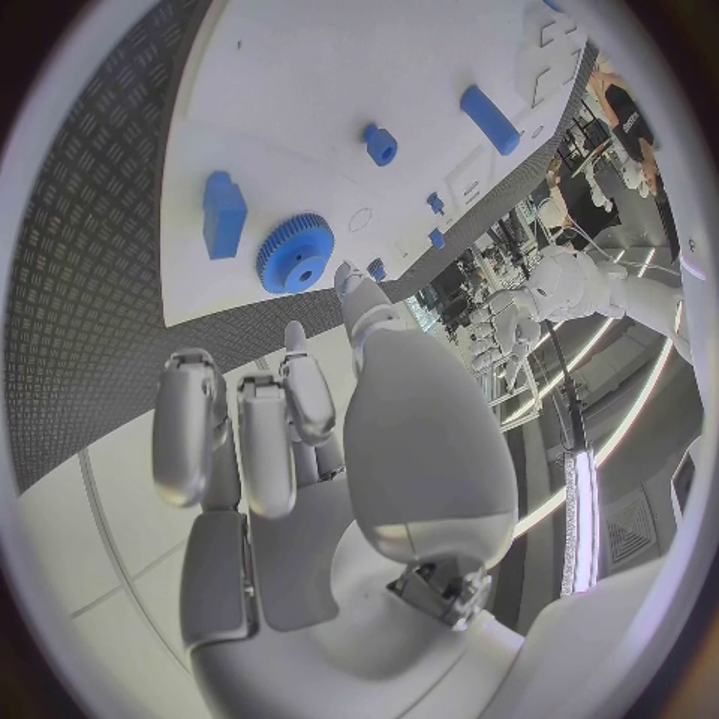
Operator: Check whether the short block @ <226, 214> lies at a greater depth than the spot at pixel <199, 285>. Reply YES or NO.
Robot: NO
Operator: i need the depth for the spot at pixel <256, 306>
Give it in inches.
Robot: It's roughly 7.2 inches from the lens.
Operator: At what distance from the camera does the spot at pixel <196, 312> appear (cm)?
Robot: It's about 12.5 centimeters away.
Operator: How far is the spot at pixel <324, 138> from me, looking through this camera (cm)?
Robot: Looks like 7.5 centimeters.
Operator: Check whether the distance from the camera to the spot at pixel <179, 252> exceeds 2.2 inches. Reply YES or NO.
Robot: YES
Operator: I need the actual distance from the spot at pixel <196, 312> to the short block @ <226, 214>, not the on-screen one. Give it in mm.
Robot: Estimated: 97 millimeters.
